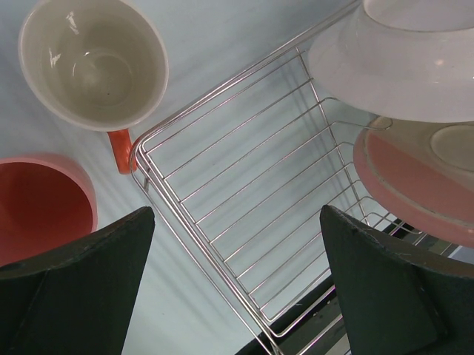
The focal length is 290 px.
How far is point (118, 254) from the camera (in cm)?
10.9
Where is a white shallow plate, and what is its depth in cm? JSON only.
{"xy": [397, 59], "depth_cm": 22.4}
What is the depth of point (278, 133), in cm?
35.1
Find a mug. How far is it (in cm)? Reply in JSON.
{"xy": [94, 57], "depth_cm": 25.5}
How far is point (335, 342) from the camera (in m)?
0.46
